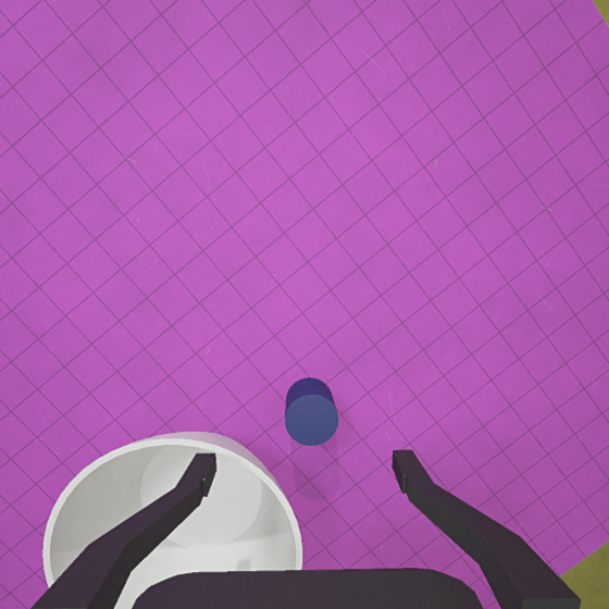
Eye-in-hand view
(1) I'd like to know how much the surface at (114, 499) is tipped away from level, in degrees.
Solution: 63 degrees
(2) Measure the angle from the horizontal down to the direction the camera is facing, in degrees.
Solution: 83 degrees
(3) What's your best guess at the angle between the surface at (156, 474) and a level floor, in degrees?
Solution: 0 degrees
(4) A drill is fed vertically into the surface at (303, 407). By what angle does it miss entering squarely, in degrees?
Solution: 0 degrees
